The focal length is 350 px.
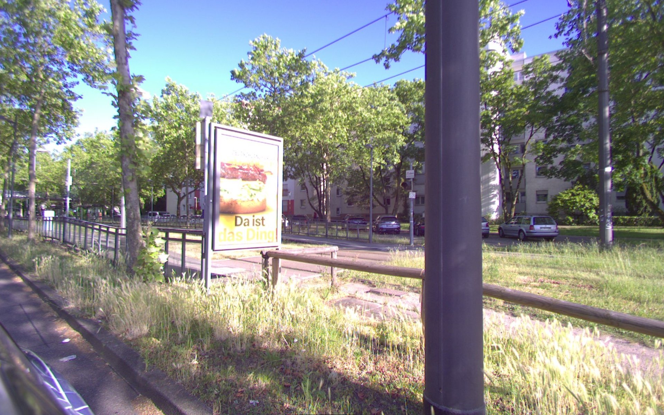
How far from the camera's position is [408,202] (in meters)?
47.1

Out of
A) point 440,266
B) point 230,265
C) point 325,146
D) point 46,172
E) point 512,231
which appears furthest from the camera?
point 46,172

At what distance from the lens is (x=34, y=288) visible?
20.9 feet

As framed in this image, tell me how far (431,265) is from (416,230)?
16.8m

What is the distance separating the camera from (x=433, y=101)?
2044 millimetres

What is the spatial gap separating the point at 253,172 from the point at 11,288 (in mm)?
5602

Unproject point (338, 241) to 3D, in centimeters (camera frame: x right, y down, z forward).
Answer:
(59, 170, 1710)

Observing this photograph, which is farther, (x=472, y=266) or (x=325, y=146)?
(x=325, y=146)

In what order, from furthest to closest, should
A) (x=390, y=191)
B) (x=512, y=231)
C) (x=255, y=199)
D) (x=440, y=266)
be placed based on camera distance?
(x=390, y=191) → (x=512, y=231) → (x=440, y=266) → (x=255, y=199)

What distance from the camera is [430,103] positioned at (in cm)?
208

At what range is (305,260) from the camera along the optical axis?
34.5ft

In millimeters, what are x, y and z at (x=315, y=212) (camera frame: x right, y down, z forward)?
(-1409, 748, 43868)

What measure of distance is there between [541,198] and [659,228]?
1284 centimetres

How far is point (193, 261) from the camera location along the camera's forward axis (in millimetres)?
10082

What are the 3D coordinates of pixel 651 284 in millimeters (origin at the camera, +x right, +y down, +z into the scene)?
(5756, 1349, 6129)

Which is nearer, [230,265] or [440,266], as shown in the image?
[440,266]

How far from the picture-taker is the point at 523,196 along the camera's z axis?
128 feet

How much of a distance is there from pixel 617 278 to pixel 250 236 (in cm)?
663

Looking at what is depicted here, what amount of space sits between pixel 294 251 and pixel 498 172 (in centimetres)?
3799

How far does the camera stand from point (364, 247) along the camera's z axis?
14.9 m

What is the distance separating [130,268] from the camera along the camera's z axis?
24.8 ft

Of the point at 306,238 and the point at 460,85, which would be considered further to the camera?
the point at 306,238

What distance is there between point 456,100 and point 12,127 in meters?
28.1
